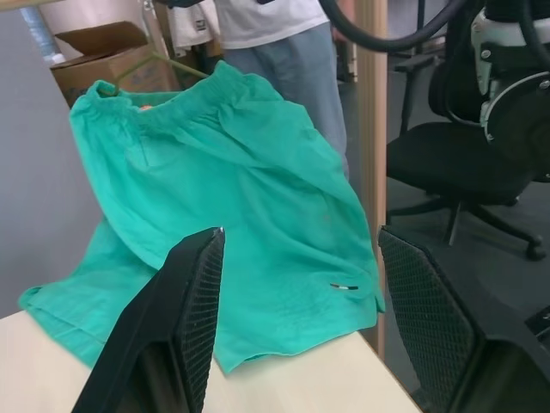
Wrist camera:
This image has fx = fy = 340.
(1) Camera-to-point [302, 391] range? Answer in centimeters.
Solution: roughly 26.0 cm
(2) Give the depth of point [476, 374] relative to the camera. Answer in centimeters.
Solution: roughly 6.2 cm
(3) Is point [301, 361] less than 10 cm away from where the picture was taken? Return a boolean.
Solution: false
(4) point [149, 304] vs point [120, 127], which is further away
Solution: point [120, 127]
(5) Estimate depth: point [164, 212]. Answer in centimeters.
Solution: roughly 38.0 cm
